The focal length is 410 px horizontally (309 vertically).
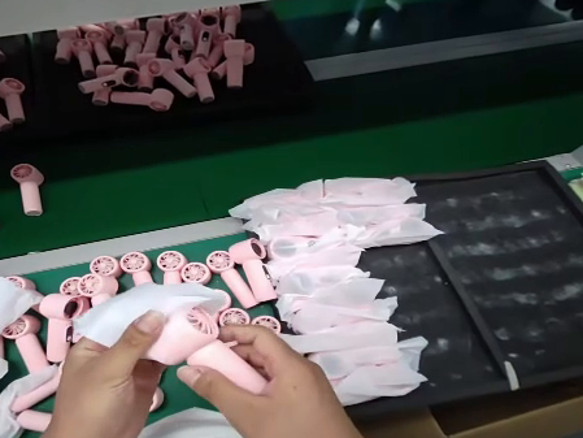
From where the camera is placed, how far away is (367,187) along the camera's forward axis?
69.1 centimetres

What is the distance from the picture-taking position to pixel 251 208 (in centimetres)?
64.0

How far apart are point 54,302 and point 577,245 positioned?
2.714 feet

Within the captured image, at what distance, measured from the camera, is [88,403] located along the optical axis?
236 millimetres

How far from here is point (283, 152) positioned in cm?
77.7

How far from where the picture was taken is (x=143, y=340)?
0.851ft

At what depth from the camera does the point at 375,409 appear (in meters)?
0.559

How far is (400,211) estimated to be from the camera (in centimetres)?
68.0

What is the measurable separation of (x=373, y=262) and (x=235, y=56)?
58.3cm

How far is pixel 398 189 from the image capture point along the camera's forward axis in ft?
2.317

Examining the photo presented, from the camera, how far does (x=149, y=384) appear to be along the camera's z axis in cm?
29.9

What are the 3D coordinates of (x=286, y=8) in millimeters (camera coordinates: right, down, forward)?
(-16, -657, 971)

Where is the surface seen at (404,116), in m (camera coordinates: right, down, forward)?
(0.223, -0.275, 0.878)

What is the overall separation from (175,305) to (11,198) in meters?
0.524

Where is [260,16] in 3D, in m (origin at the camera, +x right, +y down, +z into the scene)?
(-0.075, -0.613, 0.936)
